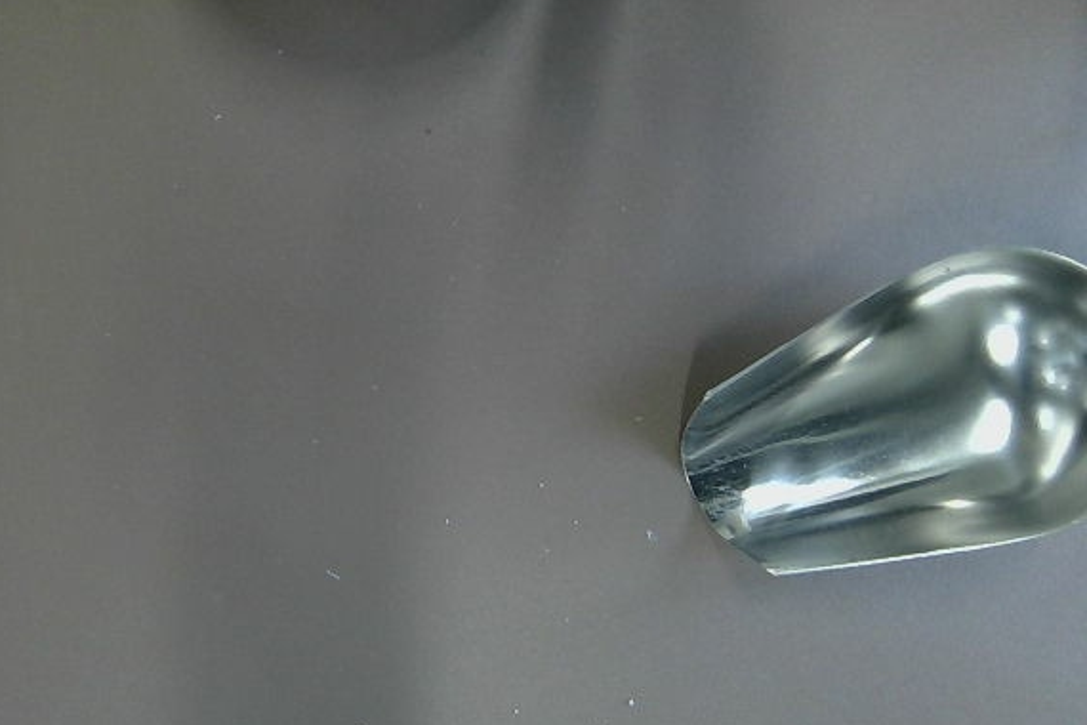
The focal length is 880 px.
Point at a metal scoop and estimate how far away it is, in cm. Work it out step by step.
Location: (897, 413)
Opposite edges: (873, 292), (910, 558)
Span in the image = √((910 − 873)² + (558 − 292)²) = 269 px
Actual span ≈ 9.6 cm
Depth = focal length × actual span / span in the image = 880 × 9.6 / 269 = 31.4 cm
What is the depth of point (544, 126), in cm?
32.7
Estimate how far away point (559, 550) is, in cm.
32.9
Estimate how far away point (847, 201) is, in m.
0.33
